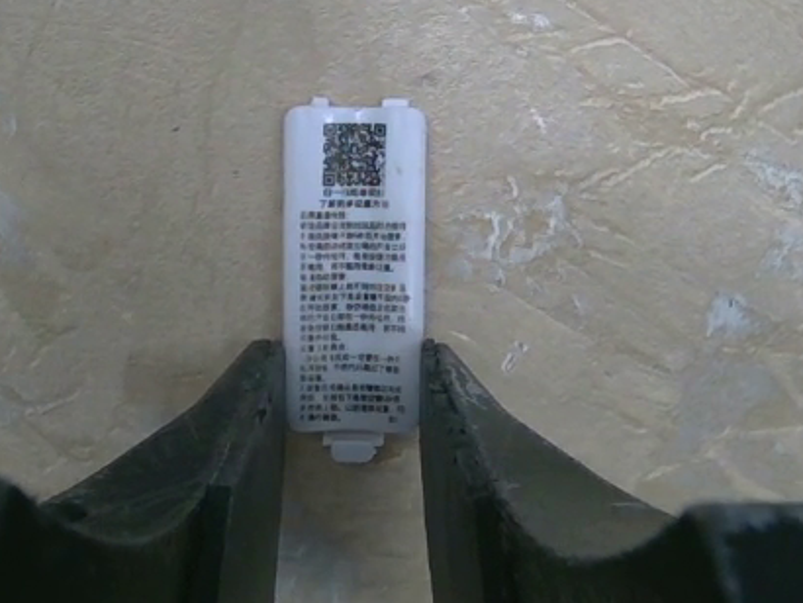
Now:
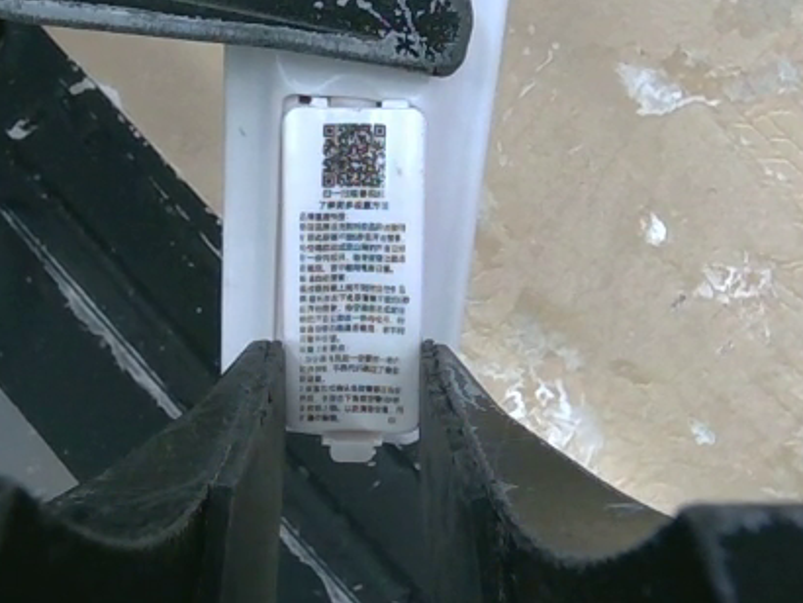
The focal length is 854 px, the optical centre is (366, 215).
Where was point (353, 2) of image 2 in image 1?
moved
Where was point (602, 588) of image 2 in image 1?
on the gripper
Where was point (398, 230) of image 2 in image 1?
moved
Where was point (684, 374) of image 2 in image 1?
hidden
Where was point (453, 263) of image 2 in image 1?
moved
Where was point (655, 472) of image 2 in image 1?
hidden
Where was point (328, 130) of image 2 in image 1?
moved
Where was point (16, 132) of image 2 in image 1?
out of view
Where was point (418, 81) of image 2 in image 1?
moved
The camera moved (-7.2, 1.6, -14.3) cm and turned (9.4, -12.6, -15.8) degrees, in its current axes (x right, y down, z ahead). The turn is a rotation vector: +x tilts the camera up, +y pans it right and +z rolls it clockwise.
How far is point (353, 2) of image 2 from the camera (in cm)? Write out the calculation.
In image 1: it moved, so can't triangulate
Depth by eye ~ 12.9 cm
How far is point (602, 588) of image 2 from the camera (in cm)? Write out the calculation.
In image 1: it moves with the camera, so can't triangulate
Depth by eye ~ 4.5 cm
